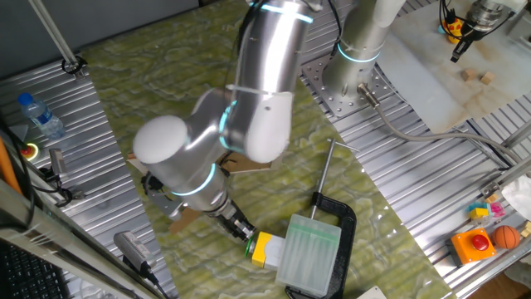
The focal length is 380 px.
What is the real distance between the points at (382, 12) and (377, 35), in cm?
9.4
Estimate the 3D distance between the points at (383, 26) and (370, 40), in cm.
4.8
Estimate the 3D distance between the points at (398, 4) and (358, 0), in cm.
9.5
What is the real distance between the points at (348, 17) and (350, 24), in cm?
2.1
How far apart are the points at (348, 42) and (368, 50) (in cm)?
5.8
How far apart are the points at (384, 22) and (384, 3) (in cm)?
8.3
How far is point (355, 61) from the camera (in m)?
1.083
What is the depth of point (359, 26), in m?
0.984
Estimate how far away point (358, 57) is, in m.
1.070
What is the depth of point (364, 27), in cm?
97.9
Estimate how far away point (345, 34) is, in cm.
104.2
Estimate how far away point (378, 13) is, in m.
0.917
